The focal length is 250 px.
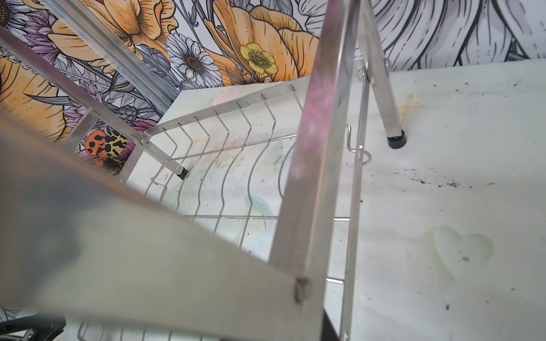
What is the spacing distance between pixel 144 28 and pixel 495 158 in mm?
549

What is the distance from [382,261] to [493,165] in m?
0.106

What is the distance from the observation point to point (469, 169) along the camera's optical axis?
0.629ft

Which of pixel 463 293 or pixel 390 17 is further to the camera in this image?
pixel 390 17

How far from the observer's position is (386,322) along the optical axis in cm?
17.2

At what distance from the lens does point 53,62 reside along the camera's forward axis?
0.498 meters

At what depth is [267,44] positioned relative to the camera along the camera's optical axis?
0.357 meters

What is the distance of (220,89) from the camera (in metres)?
0.500

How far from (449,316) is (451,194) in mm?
79

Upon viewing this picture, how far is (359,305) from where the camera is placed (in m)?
0.186

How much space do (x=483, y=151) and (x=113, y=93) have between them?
670 mm

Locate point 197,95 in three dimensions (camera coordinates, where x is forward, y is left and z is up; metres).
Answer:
(0.547, 0.164, 0.152)

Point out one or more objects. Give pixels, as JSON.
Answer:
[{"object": "blurred crossbar", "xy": [159, 257]}]

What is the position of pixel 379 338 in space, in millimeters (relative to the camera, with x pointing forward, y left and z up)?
(170, -72, -105)

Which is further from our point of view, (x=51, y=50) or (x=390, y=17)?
(x=51, y=50)

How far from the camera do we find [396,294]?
0.177 m

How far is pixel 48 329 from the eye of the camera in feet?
0.768

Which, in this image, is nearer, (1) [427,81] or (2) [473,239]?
(2) [473,239]
